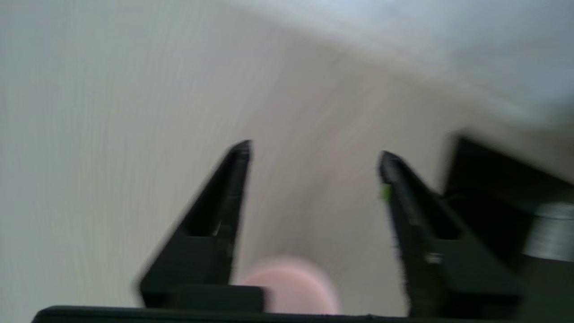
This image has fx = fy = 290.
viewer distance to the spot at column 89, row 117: 33.7 cm
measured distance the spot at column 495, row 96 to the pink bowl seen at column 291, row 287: 41.3 cm
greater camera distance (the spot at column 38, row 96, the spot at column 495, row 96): the spot at column 495, row 96
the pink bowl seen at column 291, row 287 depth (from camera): 33.1 cm
